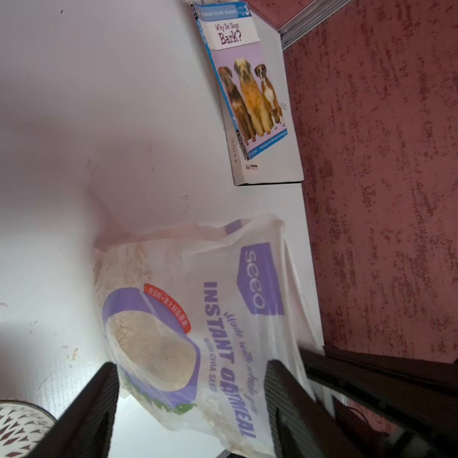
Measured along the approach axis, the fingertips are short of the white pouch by 5 centimetres.
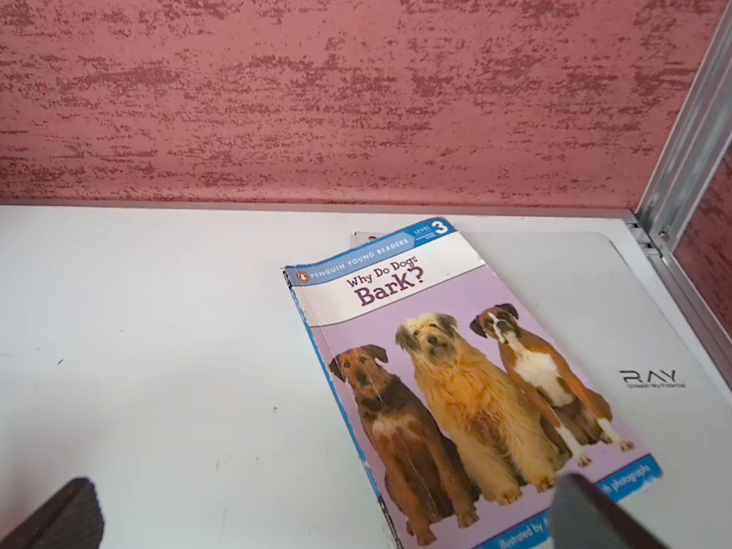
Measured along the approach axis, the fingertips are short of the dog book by 15 centimetres.
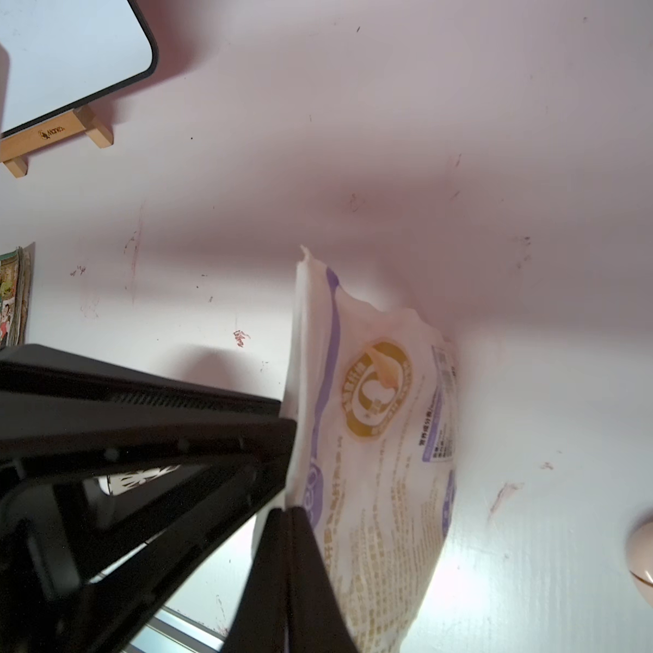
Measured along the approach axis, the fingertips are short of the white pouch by 4 centimetres.
